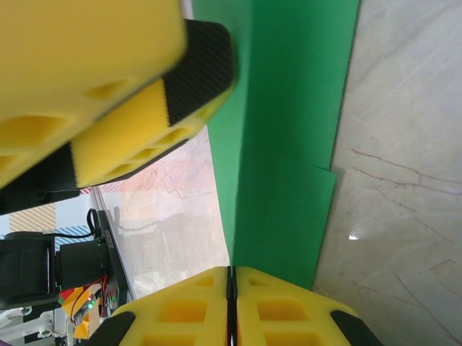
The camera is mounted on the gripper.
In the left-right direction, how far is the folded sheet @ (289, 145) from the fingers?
right: 1.5 cm
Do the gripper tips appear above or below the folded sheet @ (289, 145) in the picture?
below
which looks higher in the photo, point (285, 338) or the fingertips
the fingertips
